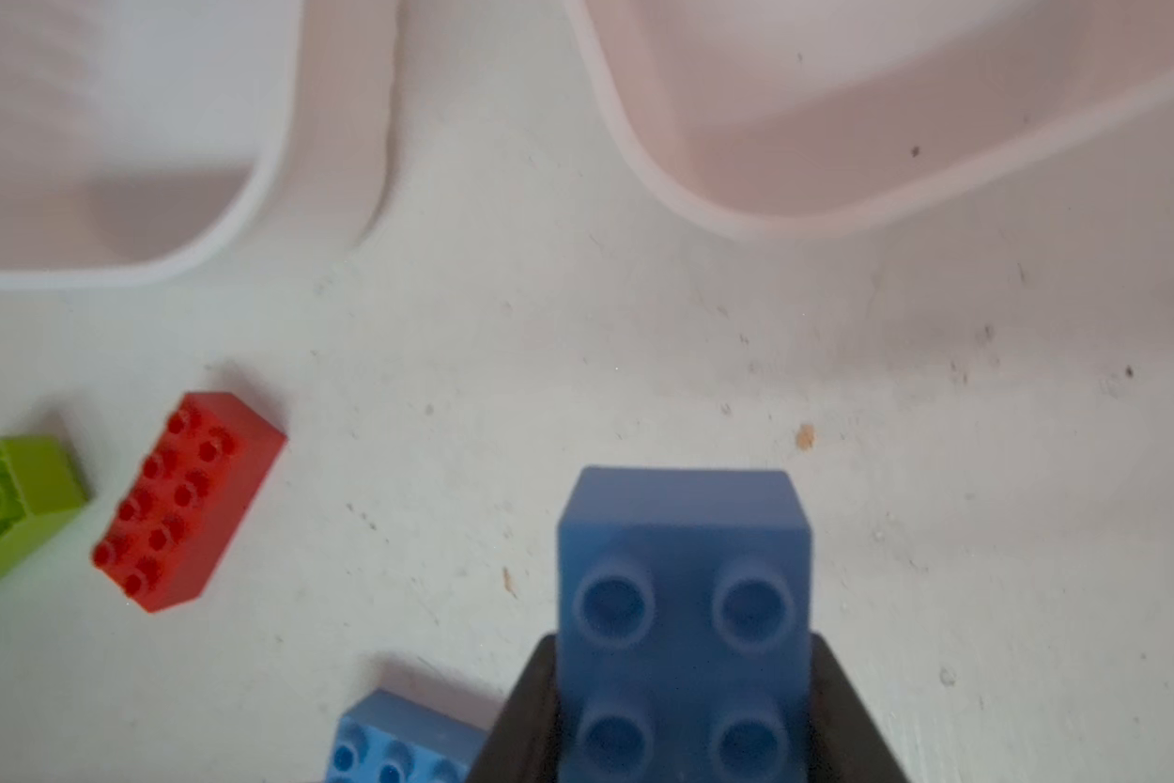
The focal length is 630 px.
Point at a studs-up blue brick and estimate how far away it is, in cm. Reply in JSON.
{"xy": [682, 650], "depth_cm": 7.8}
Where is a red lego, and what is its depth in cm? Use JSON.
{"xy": [162, 544], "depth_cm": 21.7}
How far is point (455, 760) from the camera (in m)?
0.193
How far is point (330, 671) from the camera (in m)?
0.222
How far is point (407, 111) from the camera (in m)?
0.242
